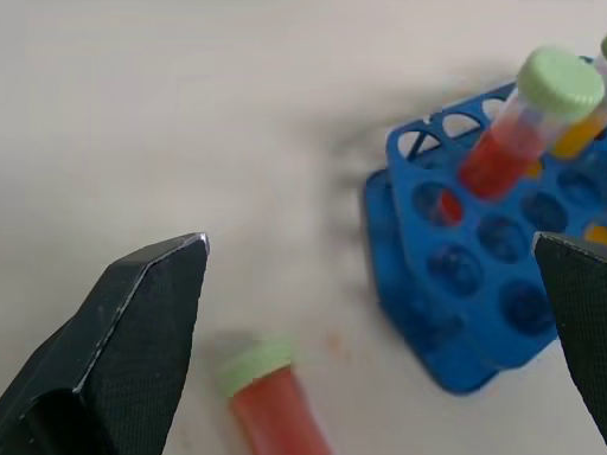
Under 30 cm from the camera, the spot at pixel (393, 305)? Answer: Yes.
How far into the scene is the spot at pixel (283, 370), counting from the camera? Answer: The depth is 19.1 cm.
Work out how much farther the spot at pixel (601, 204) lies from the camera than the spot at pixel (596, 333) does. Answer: Close to 17.8 cm.
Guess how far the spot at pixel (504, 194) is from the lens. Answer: That's 24.0 cm.
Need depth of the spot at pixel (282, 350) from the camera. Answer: Somewhere near 19.4 cm.
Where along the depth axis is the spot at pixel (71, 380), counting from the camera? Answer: 5.8 cm, roughly.
